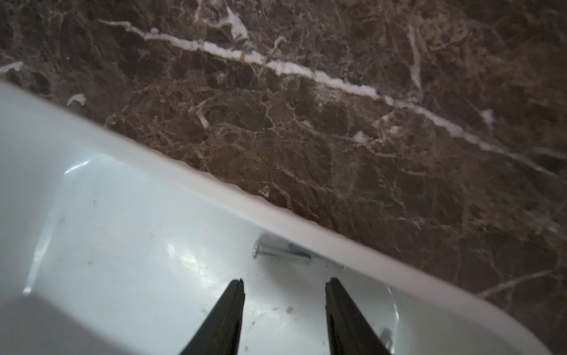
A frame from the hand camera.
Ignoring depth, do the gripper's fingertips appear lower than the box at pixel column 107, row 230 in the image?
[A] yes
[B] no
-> A
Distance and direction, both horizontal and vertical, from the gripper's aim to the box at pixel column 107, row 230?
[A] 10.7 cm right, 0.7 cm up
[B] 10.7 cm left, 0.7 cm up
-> B
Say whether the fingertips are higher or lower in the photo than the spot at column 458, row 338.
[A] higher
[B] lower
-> A
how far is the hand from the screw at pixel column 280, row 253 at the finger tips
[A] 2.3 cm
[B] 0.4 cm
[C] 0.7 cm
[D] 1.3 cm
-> A
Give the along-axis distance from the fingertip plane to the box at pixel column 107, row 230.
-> 3.2 cm.
